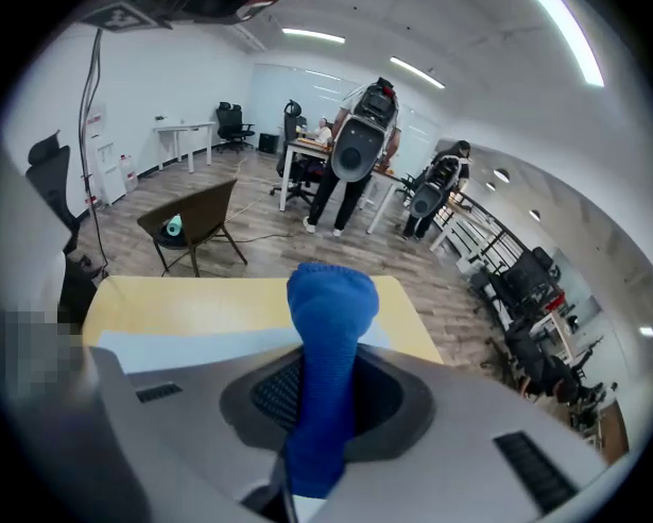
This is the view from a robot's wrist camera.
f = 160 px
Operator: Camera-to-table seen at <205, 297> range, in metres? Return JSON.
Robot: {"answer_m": 0.21}
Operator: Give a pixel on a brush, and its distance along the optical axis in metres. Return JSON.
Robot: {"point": null, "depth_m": null}
